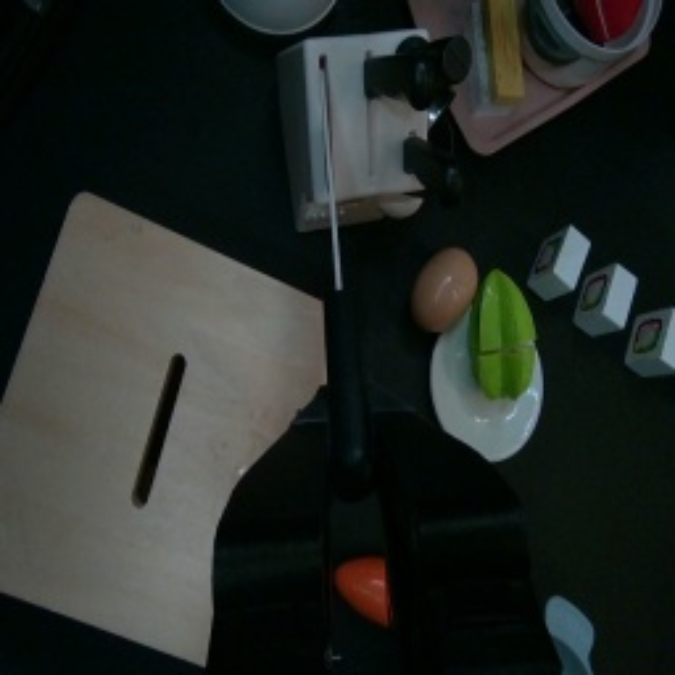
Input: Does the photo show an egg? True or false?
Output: true
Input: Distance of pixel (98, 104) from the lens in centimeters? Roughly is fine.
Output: about 33 cm
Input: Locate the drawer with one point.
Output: not visible
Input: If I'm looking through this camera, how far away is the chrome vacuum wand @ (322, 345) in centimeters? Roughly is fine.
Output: chrome vacuum wand not visible
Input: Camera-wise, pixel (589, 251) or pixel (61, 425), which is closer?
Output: pixel (61, 425)
